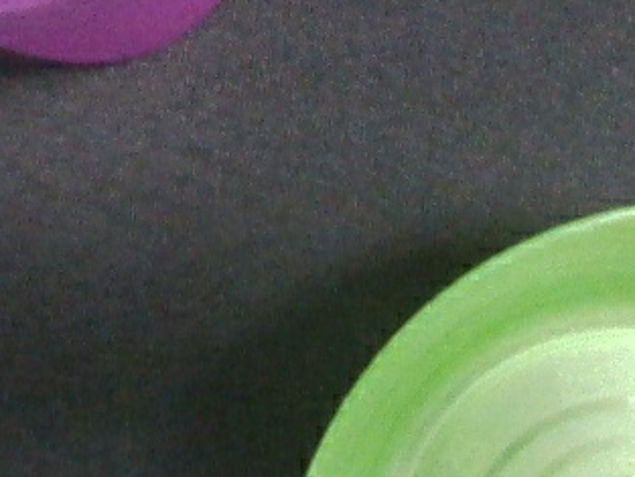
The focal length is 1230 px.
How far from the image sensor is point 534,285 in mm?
186

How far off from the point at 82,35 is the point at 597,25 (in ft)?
0.309

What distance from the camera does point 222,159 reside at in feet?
0.706

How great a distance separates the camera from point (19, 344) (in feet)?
0.702

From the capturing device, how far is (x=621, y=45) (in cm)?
21.6

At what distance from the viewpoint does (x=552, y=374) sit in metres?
0.210

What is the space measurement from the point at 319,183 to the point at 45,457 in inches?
2.66

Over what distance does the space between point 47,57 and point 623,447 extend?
11.6 cm

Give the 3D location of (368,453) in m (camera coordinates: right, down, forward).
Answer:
(0.008, 0.034, 0.192)

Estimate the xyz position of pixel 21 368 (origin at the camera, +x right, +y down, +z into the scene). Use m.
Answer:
(-0.052, 0.023, 0.214)

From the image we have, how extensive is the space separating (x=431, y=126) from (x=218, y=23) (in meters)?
0.041

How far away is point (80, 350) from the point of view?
0.214m

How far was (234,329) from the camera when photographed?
0.214m

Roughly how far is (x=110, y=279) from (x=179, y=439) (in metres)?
0.030

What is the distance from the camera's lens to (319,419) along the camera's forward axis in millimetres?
213

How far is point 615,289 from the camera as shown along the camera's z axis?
7.84 inches

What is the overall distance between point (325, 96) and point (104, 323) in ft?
0.181

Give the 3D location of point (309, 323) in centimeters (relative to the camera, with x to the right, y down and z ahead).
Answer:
(-0.1, 1.5, 21.4)
